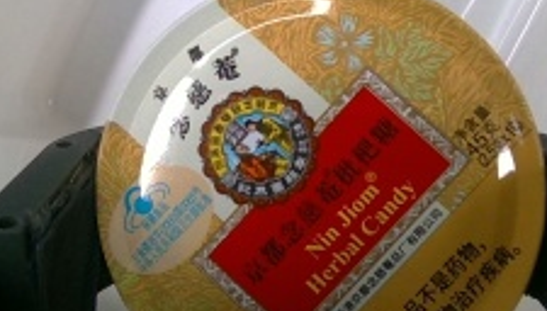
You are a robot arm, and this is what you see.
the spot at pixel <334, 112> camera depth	7cm
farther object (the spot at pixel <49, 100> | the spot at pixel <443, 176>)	The spot at pixel <49, 100>
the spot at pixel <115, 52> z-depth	20cm
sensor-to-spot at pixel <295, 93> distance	7cm
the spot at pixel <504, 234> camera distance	7cm
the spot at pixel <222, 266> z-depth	7cm
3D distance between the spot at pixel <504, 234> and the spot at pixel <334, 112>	3cm
